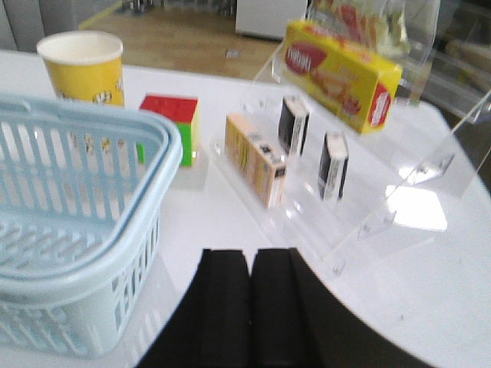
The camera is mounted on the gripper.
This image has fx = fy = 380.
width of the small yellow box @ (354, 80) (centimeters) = 8.4
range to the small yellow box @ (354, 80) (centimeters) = 45.6
